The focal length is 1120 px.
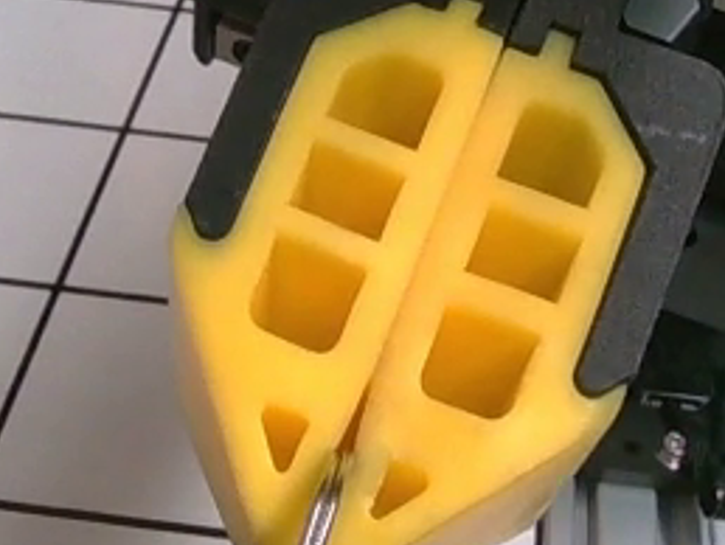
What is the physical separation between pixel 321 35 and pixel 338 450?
0.045m

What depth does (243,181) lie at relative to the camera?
0.383 ft

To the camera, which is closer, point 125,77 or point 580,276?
point 580,276

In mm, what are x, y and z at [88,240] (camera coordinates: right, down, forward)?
(-116, -14, 477)

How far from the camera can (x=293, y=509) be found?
0.360 feet

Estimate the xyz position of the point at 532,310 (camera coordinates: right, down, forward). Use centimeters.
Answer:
(1.8, 0.4, 11.5)

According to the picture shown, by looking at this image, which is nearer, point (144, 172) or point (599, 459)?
point (599, 459)

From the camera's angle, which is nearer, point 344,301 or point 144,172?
point 344,301

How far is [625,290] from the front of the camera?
0.379 ft

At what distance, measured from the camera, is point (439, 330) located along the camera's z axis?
0.117 meters

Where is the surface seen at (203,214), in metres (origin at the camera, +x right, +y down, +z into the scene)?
(-0.016, -0.006, 0.116)

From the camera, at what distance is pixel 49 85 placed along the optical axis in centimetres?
54.5

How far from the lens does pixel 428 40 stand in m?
0.122

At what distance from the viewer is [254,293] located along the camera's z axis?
0.377 ft

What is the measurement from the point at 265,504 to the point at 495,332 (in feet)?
0.096

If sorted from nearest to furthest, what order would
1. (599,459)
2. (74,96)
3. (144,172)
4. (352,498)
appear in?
(352,498)
(599,459)
(144,172)
(74,96)

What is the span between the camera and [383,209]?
121 mm

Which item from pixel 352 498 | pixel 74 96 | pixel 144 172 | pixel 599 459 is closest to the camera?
pixel 352 498

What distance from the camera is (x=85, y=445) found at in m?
0.409

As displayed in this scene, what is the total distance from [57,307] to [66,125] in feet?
0.371

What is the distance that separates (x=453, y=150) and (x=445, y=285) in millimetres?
15

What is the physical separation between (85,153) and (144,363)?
12.7 centimetres

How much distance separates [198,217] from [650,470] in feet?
1.056
